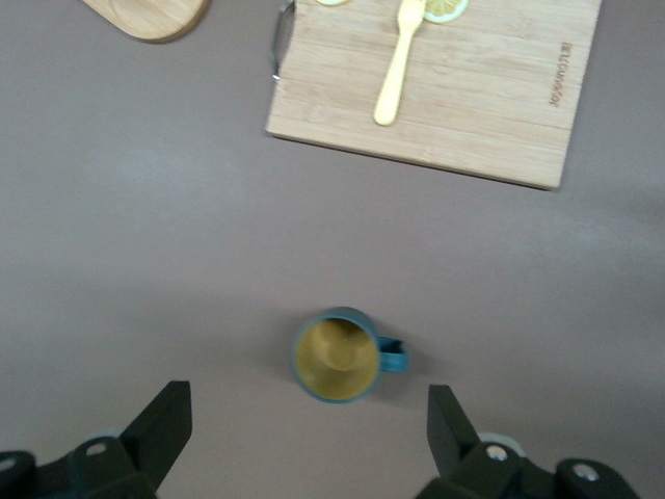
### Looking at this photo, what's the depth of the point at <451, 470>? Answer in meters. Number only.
0.117

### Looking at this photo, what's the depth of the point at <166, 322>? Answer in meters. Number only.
0.489

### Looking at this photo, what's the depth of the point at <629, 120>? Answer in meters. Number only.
0.434

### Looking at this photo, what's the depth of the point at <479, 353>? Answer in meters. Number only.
0.445

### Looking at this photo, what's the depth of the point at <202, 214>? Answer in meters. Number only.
0.487

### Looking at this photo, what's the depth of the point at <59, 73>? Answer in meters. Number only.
0.516

